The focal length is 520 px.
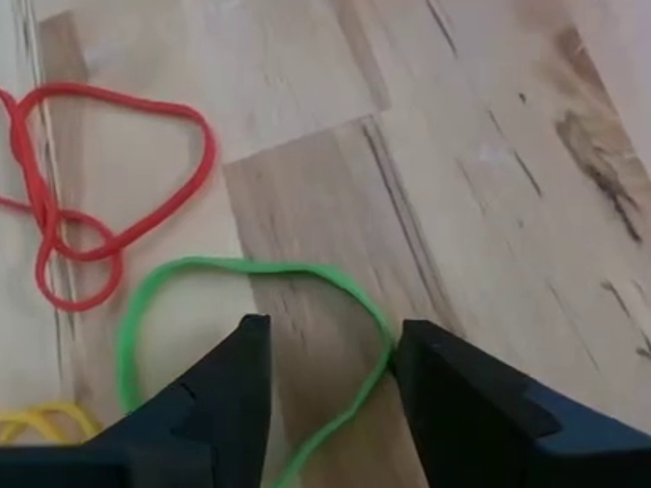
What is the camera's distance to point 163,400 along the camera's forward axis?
6.7 cm

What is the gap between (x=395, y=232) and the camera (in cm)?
11.5

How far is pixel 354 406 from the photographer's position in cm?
10.9

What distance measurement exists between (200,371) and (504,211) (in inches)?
2.85

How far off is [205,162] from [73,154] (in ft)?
0.124

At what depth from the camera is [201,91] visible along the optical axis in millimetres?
129

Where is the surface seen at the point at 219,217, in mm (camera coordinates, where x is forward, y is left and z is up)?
(122, 26, 6)

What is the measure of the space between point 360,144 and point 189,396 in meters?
0.073

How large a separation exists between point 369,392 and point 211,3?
0.106 metres

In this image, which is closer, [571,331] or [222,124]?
[571,331]

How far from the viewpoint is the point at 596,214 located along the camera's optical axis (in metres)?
0.110

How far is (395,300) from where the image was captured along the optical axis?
112mm

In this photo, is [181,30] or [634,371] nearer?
[634,371]

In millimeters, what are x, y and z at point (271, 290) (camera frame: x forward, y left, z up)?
(117, 12, -11)

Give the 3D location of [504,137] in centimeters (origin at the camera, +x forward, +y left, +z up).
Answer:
(11.6, -3.9, 2.4)

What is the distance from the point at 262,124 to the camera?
0.410 feet

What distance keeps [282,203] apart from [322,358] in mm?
37

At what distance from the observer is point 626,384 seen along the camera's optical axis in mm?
103

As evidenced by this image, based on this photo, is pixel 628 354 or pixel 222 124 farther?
pixel 222 124

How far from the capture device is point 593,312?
106mm

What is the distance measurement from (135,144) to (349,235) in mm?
60
